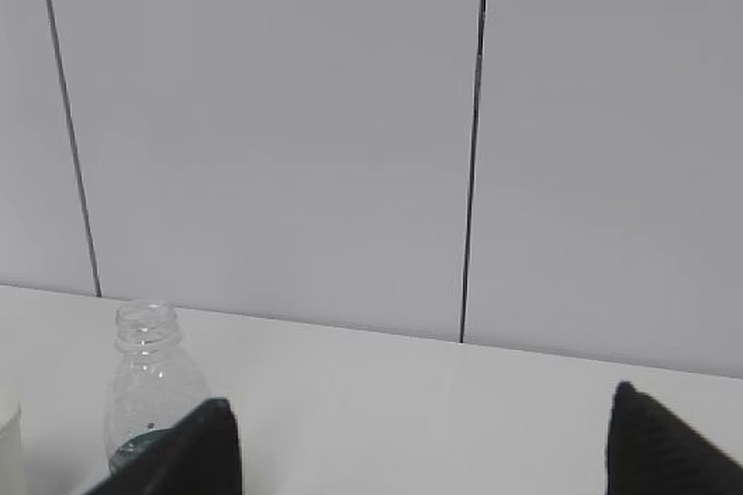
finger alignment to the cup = left by 25.4cm and down by 19.9cm
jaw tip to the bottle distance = 29.0cm
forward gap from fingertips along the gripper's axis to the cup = 25.0cm
